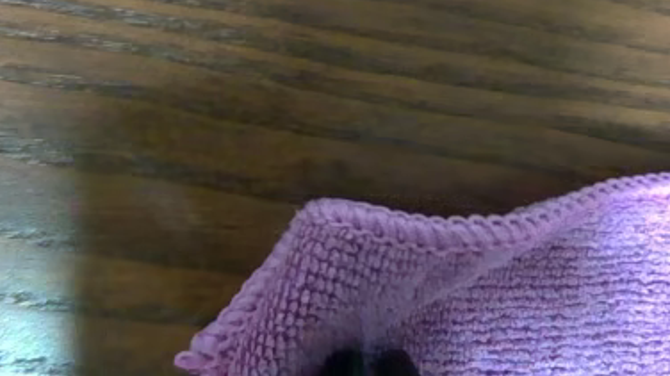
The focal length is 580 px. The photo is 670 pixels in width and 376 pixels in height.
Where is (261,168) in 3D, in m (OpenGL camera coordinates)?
(-0.012, 0.003, -0.093)

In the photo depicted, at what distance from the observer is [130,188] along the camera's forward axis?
0.296ft

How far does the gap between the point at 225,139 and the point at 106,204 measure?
0.067 ft

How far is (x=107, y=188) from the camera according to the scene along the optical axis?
9.0 centimetres

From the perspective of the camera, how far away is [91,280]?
91mm

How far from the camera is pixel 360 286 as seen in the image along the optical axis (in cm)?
9.1

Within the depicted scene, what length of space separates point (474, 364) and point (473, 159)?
0.035 m

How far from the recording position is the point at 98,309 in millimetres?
91

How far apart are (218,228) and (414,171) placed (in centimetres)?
3.3

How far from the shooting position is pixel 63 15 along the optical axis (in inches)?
3.36

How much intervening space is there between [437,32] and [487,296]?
46mm

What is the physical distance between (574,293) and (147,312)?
73 mm

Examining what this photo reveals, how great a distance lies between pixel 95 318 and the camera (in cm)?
9.2

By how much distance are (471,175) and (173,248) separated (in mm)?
51

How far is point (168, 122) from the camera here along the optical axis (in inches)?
3.54

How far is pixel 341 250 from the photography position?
0.287 ft

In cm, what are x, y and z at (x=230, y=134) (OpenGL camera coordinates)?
(-1.6, 0.8, -9.2)

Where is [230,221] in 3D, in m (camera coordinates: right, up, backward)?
(-0.016, -0.005, -0.093)
